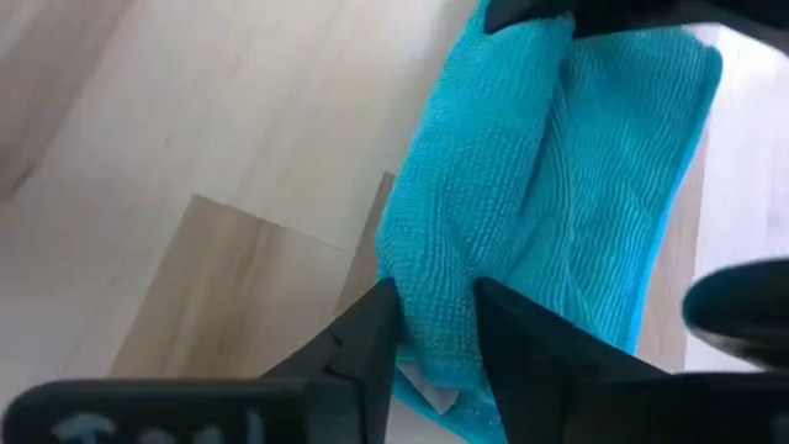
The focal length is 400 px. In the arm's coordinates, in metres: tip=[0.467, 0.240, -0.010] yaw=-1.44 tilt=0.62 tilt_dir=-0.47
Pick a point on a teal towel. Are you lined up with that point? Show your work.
Teal towel: pixel (430, 278)
Going straight down, the gripper lands at: (434, 291)
Gap right in the picture ~ -0.008 m
Gap up in the picture ~ 0.004 m
Picture right, in the arm's axes = (cos(yaw), sin(yaw)) = (cos(-1.44), sin(-1.44)) = (0.130, -0.991)
Picture up, in the arm's axes = (-sin(yaw), cos(yaw)) = (0.991, 0.130)
Move = gap right * picture right + gap up * picture up = -0.008 * (0.130, -0.991) + 0.004 * (0.991, 0.130) = (0.003, 0.008) m
Goal = tip + move = (0.467, 0.240) + (0.003, 0.008) = (0.470, 0.248) m
Distance to move = sqrt(0.003**2 + 0.008**2) = 0.009 m
Lined up (within 0.02 m)? 0.009 < 0.02, so yes
